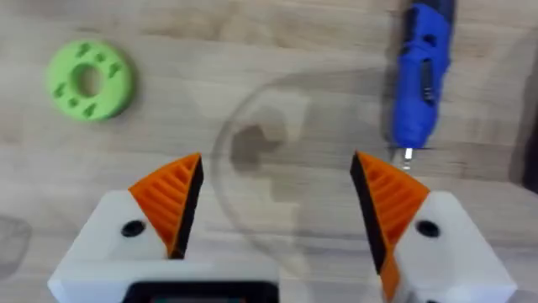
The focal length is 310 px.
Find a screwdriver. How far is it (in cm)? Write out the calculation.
Position in the image: (424, 51)
Opposite edges: (398, 81), (441, 86)
Apparent size = √((441 − 398)² + (86 − 81)²) = 43 px
Actual size ≈ 4.4 cm
Distance = focal length × actual size ÷ apparent size = 310 × 4.4 ÷ 43 = 31.7 cm
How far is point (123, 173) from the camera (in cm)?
37.6
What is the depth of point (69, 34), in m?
0.356
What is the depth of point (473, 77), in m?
0.367
